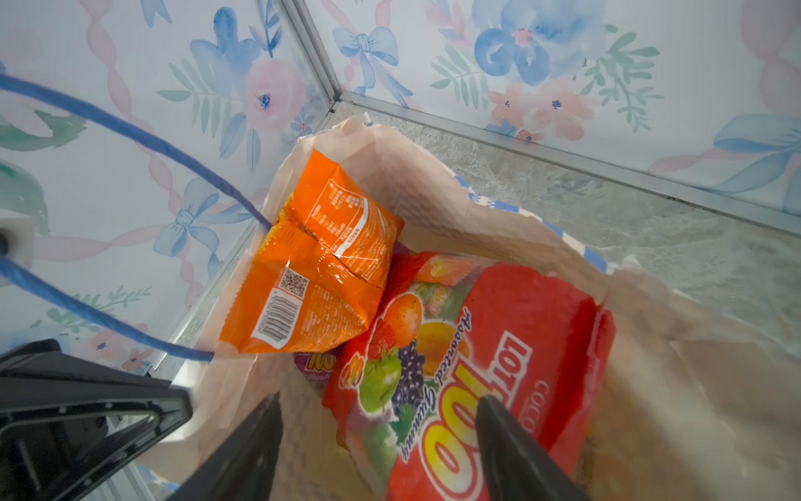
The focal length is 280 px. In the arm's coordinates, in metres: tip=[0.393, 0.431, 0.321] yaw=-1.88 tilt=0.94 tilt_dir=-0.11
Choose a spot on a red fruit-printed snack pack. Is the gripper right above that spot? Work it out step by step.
Red fruit-printed snack pack: pixel (498, 330)
Spot straight below the gripper: (410, 406)
Error right in the picture: about 0.045 m
Error up in the picture: about 0.030 m
Picture right, in the arm's axes = (cos(yaw), sin(yaw)) = (cos(-1.88), sin(-1.88)) = (-0.304, -0.953)
Picture up, in the arm's axes = (-sin(yaw), cos(yaw)) = (0.953, -0.304)
Move = error right * picture right + error up * picture up = 0.045 * (-0.304, -0.953) + 0.030 * (0.953, -0.304) = (0.015, -0.052) m
Target = tip + move = (0.393, 0.431) + (0.015, -0.052) = (0.408, 0.379) m
Distance to move = sqrt(0.015^2 + (-0.052)^2) = 0.054 m
Lined up (within 0.02 m)? 0.054 >= 0.02, so no
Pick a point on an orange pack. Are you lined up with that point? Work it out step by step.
Orange pack: pixel (320, 278)
Spot straight below the gripper: (410, 406)
Error right in the picture: about -0.049 m
Error up in the picture: about 0.063 m
Picture right, in the arm's axes = (cos(yaw), sin(yaw)) = (cos(-1.88), sin(-1.88)) = (-0.304, -0.953)
Picture up, in the arm's axes = (-sin(yaw), cos(yaw)) = (0.953, -0.304)
Move = error right * picture right + error up * picture up = -0.049 * (-0.304, -0.953) + 0.063 * (0.953, -0.304) = (0.075, 0.028) m
Target = tip + move = (0.393, 0.431) + (0.075, 0.028) = (0.468, 0.459) m
Distance to move = sqrt(0.075^2 + 0.028^2) = 0.080 m
Lined up (within 0.02 m)? 0.080 >= 0.02, so no
